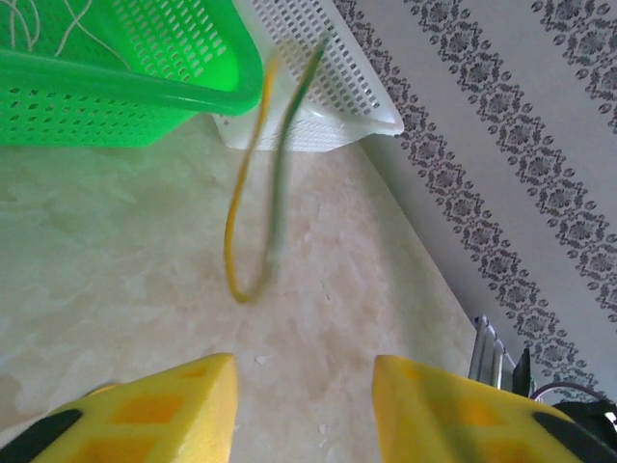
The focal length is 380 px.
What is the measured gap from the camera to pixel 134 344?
212 millimetres

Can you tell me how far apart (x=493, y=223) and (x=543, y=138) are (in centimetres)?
15.2

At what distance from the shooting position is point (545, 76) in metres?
0.564

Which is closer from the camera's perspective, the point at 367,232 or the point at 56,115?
the point at 56,115

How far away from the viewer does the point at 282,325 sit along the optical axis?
0.306 metres

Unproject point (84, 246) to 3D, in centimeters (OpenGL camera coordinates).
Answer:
(-12.6, -0.7, -21.8)

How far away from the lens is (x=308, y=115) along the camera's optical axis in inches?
11.40

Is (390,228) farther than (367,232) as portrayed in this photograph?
Yes

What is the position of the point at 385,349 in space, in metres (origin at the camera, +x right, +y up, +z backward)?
(0.088, -0.121, -0.399)

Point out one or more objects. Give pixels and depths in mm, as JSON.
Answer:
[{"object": "beige tabletop", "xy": [116, 250], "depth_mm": 231}, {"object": "green plastic basket", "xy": [116, 96], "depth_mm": 163}]

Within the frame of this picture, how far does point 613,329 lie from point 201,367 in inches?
29.27

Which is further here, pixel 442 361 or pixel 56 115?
pixel 442 361

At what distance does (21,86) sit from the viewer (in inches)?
5.29

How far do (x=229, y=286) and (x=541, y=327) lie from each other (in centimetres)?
60.6

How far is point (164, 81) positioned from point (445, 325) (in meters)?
0.501

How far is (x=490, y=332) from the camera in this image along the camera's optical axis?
2.214 feet

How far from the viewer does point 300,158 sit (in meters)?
0.463

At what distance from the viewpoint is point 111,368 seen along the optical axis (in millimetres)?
198
